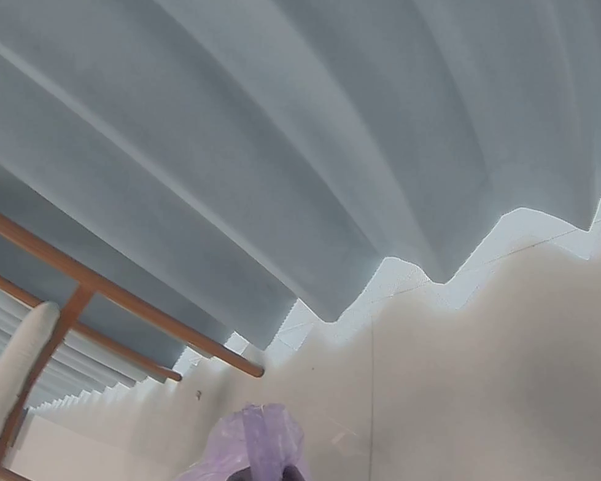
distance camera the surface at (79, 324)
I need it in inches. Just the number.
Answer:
25.7
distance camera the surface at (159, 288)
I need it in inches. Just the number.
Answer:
21.1
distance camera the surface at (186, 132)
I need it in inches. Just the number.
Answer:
14.5
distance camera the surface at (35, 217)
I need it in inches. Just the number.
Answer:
15.7
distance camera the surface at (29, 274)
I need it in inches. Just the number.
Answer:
22.1
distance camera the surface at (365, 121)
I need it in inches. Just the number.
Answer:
12.9
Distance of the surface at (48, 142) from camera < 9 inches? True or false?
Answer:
false
